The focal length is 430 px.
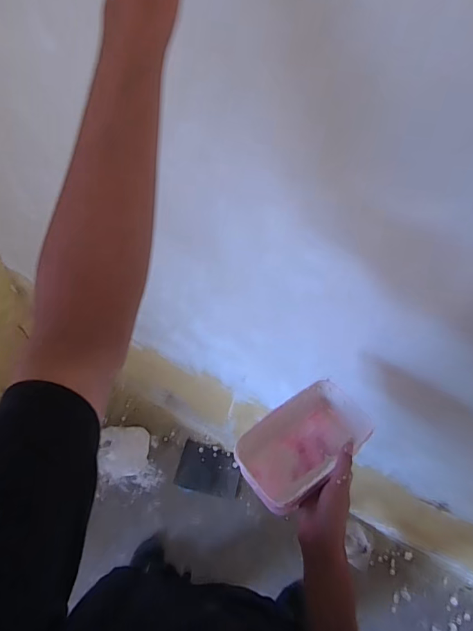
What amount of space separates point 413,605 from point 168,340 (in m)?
1.22

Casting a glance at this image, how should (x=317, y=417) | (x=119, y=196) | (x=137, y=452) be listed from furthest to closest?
1. (x=137, y=452)
2. (x=317, y=417)
3. (x=119, y=196)

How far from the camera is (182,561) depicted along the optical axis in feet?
4.69

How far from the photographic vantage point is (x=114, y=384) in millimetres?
1646

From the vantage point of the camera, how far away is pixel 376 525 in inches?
58.99

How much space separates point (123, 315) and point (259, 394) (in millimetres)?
753

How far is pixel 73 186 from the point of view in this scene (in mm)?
304

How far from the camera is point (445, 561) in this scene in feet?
4.83

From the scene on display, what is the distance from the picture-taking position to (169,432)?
161.6cm

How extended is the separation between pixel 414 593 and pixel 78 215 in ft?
5.48

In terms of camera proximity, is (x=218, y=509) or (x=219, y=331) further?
(x=218, y=509)

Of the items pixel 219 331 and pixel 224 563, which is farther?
pixel 224 563

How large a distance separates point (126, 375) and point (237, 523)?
0.65 meters

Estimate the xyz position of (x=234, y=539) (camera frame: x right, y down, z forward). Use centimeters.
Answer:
(-0.5, 73.9, 143.4)

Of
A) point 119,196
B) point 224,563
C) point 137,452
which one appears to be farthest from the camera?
point 137,452

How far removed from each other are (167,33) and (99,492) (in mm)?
1547

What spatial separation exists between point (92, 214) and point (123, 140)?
0.05 metres

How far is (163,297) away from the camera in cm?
95.6

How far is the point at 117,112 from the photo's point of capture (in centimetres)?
28.5

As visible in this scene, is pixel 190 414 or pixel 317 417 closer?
pixel 317 417

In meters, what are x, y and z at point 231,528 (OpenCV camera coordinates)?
(-0.018, 0.711, 1.451)

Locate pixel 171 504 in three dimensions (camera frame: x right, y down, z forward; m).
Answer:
(-0.225, 0.658, 1.518)

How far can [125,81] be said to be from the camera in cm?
27.6
